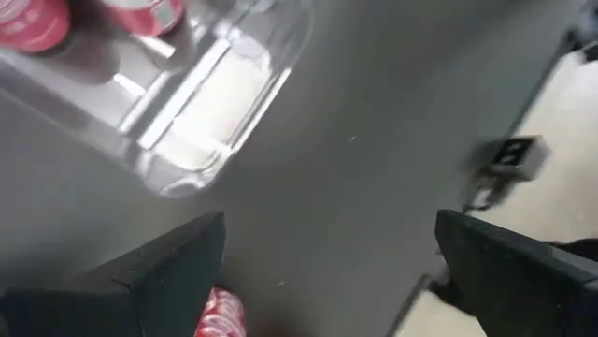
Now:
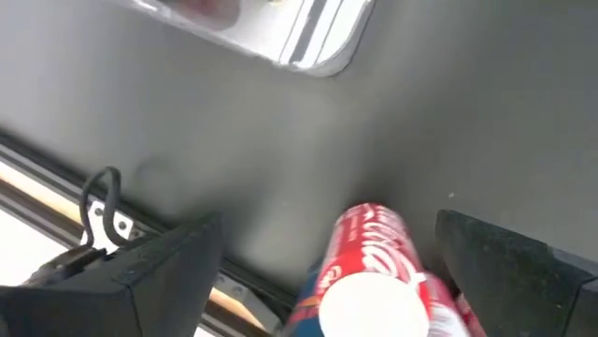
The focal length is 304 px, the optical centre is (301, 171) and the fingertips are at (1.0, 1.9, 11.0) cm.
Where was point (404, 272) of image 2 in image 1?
out of view
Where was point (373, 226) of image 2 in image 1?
[213, 318]
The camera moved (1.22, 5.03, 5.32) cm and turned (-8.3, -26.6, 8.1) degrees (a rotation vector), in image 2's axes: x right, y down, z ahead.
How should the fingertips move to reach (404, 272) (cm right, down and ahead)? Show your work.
Same point in image 1: out of view, so can't triangulate
Depth by eye ≈ 15.6 cm
Right of the camera = (x - centre x) * depth / focal length = (404 - 301) * 15.6 / 304 = 5.3 cm
Down from the camera = (y - centre y) * depth / focal length = (272 - 171) * 15.6 / 304 = 5.2 cm
Offset = (right, down, depth) - fingertips = (5.3, 5.2, 15.6) - (1.0, 1.9, 11.0) = (4.3, 3.3, 4.6) cm
Between the fingers? no
